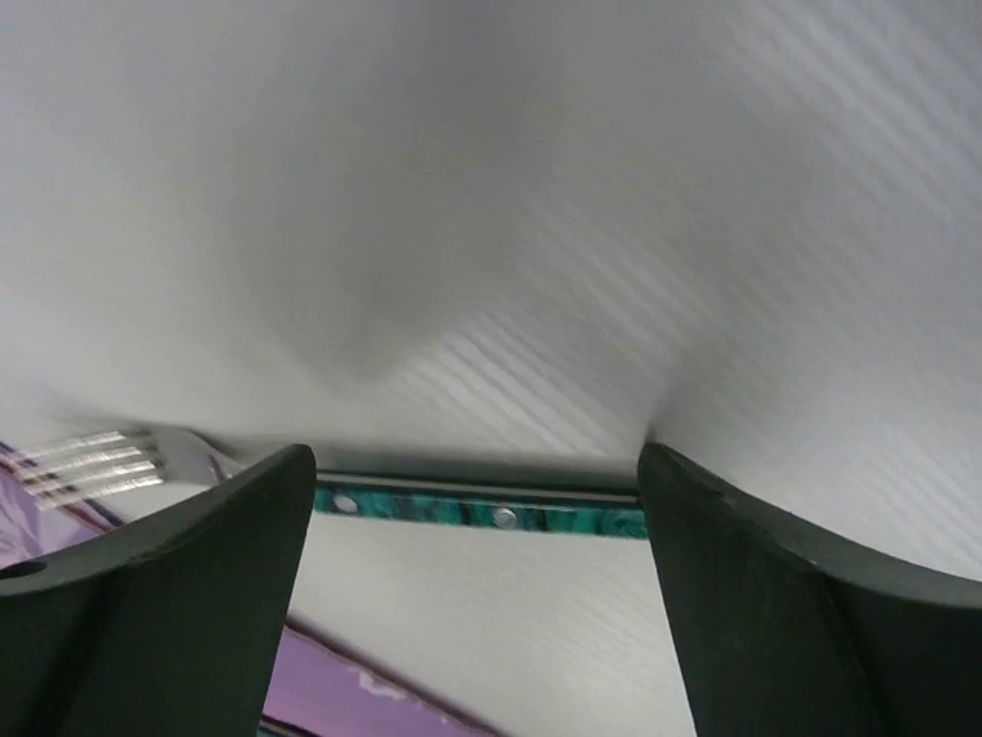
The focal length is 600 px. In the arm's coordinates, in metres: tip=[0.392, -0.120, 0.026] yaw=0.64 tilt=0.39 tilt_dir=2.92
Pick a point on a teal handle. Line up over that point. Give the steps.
Teal handle: at (580, 518)
Spot straight below the gripper: (486, 430)
Offset right in the image ≈ 0.027 m
Offset up in the image ≈ -0.022 m
Image right, in the arm's axes = (cos(yaw), sin(yaw)) = (cos(0.64), sin(0.64)) = (0.802, 0.597)
Image up, in the arm's axes = (-sin(yaw), cos(yaw)) = (-0.597, 0.802)
Move = offset right × image right + offset up × image up = 0.027 × (0.802, 0.597) + (-0.022) × (-0.597, 0.802) = (0.035, -0.002) m
Target = tip + move = (0.392, -0.120) + (0.035, -0.002) = (0.427, -0.122) m
Length of the move = √(0.035² + (-0.002)²) = 0.035 m
Already lined up (within 0.02 m)? 0.035 ≥ 0.02, so no
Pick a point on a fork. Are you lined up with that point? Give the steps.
Fork: at (103, 464)
Spot straight below the gripper: (486, 430)
Offset right in the image ≈ -0.136 m
Offset up in the image ≈ -0.042 m
Image right, in the arm's axes = (cos(yaw), sin(yaw)) = (cos(0.64), sin(0.64)) = (0.802, 0.597)
Image up, in the arm's axes = (-sin(yaw), cos(yaw)) = (-0.597, 0.802)
Move = offset right × image right + offset up × image up = -0.136 × (0.802, 0.597) + (-0.042) × (-0.597, 0.802) = (-0.084, -0.115) m
Target = tip + move = (0.392, -0.120) + (-0.084, -0.115) = (0.308, -0.235) m
Length of the move = √((-0.084)² + (-0.115)²) = 0.142 m
Lined up (within 0.02 m)? 0.142 ≥ 0.02, so no
